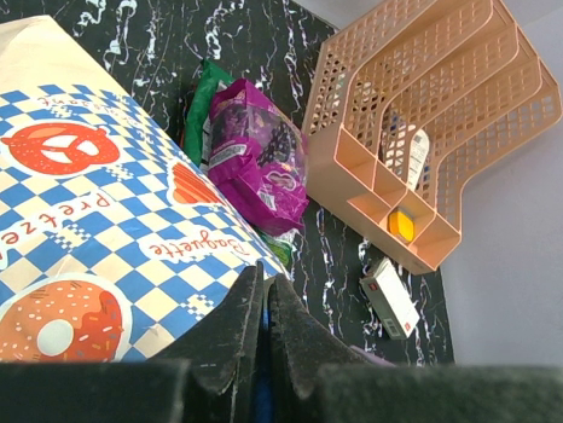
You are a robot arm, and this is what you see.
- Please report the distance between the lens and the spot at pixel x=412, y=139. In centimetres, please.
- The camera is 80.0 centimetres from the spot at pixel x=412, y=139.
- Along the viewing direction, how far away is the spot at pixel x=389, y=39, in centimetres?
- Approximately 69.5 centimetres.
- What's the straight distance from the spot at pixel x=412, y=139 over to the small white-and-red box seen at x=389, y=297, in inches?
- Just about 10.6 inches.
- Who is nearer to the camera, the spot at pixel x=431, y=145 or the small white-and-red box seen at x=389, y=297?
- the small white-and-red box seen at x=389, y=297
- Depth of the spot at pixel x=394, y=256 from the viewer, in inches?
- Depth: 31.9 inches.
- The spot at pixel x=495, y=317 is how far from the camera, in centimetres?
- Estimated at 86.9 centimetres.
